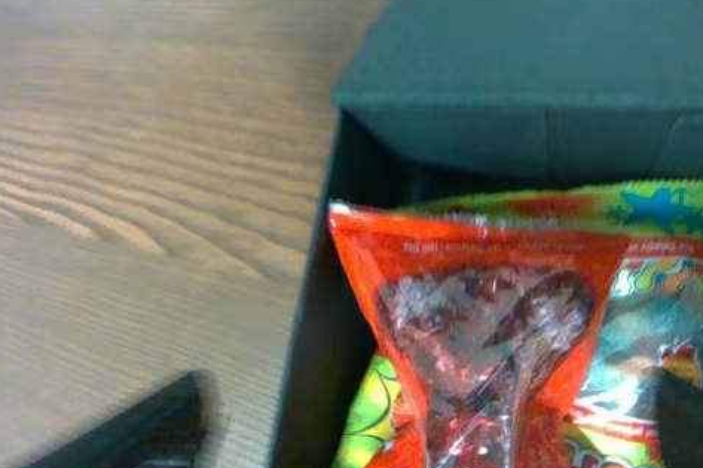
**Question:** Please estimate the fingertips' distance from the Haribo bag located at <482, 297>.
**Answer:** about 0.059 m

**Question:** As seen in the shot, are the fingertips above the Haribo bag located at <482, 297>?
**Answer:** no

